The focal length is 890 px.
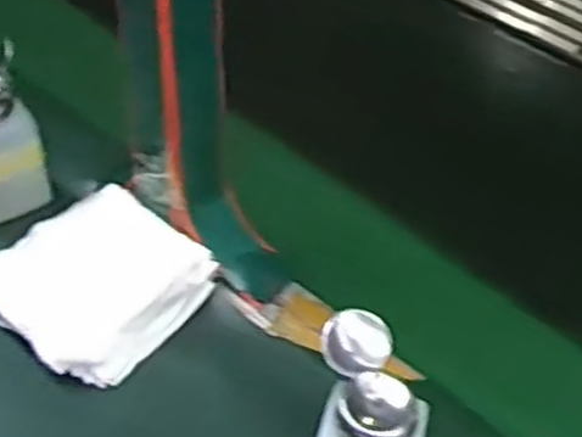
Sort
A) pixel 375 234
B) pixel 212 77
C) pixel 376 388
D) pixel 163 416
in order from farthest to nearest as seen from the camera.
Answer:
pixel 375 234
pixel 212 77
pixel 163 416
pixel 376 388

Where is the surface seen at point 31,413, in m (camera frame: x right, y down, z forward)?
(-0.148, 0.111, 0.524)

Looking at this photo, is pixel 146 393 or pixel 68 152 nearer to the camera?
pixel 146 393

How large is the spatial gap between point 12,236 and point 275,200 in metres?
0.181

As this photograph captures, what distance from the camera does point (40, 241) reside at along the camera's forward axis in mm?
595

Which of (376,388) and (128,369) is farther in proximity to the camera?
(128,369)

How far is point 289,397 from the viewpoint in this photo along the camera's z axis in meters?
0.518

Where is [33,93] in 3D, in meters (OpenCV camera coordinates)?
(-0.168, -0.082, 0.589)

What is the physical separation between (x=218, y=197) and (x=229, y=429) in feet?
0.528

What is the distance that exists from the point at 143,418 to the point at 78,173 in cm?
19.9

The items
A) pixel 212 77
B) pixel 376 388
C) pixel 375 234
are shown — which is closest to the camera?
pixel 376 388

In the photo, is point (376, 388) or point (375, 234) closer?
point (376, 388)

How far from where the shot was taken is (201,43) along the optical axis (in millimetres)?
551

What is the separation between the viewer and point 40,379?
53.9cm

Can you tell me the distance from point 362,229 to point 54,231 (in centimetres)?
23.0

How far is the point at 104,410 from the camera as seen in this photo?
1.750 ft

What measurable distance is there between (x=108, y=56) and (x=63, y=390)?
0.208m

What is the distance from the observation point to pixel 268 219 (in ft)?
2.112

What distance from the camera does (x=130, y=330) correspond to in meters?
0.556

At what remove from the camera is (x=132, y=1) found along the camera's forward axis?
544 mm

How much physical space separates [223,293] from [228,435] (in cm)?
11.6

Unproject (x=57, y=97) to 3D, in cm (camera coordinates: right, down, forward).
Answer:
(-15.3, -7.9, 59.3)

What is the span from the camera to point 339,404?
449mm
